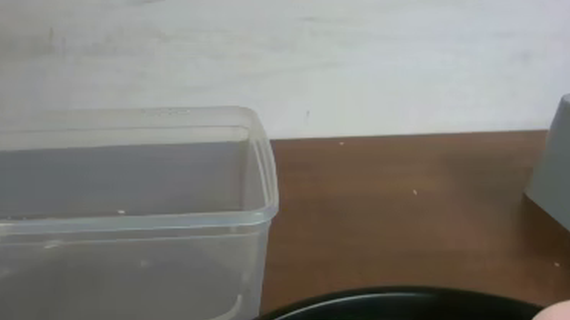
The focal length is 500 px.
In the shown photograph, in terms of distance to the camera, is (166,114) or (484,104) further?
(484,104)

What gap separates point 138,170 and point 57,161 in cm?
7.3

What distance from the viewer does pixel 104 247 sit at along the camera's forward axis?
0.279 meters

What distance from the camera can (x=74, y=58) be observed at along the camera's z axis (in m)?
0.554

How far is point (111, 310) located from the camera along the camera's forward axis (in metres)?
0.309

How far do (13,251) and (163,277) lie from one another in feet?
0.292

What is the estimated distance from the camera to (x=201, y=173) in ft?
1.498

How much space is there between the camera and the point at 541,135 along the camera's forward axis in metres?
0.678

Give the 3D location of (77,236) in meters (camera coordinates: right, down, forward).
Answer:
(-0.118, 0.043, 0.271)

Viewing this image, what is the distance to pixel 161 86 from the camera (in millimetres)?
585

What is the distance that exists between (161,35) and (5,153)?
0.220 m

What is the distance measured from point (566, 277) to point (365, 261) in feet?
0.513

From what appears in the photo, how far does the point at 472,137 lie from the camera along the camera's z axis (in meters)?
0.666

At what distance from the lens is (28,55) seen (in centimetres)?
54.2

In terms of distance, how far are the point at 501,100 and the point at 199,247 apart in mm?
516

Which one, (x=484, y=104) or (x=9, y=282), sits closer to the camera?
(x=9, y=282)

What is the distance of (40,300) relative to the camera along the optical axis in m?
0.295

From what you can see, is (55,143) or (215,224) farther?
(55,143)

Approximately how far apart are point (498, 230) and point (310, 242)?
6.88 inches

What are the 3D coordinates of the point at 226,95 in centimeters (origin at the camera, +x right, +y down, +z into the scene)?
(-7.2, -7.6, 60.4)

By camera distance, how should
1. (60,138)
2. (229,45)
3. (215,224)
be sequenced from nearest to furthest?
(215,224), (60,138), (229,45)

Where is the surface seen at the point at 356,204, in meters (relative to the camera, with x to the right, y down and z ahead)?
(0.069, 0.045, 0.498)

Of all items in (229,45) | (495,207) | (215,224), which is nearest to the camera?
(215,224)
